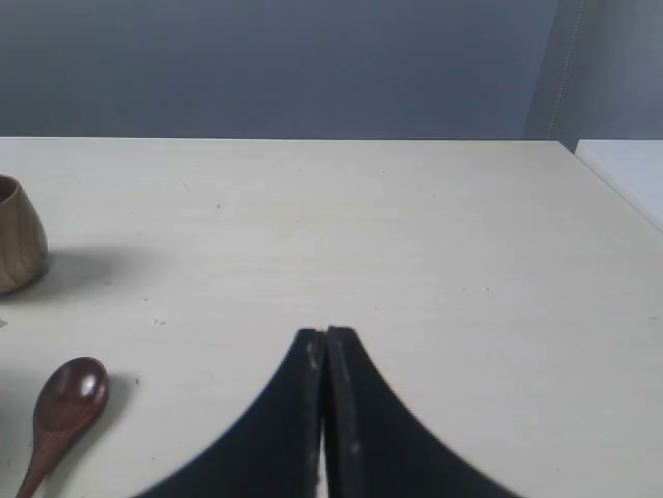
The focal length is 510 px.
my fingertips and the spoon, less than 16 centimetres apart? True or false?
false
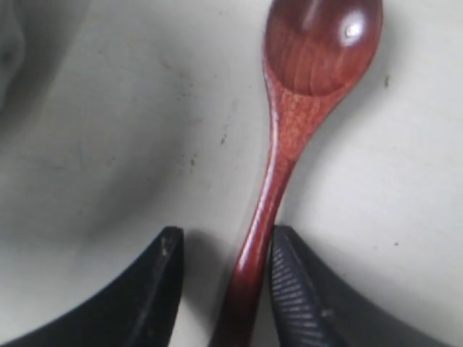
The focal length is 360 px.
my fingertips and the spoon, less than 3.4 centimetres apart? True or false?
false
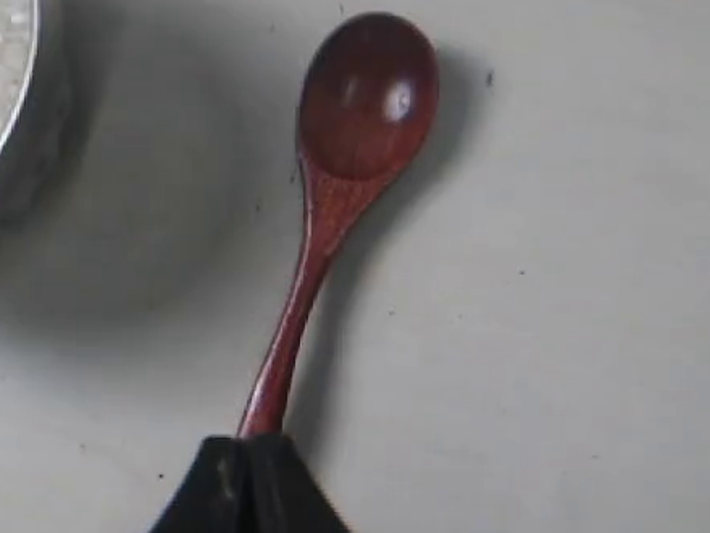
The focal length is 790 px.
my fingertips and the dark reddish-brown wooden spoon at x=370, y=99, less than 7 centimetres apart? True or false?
false
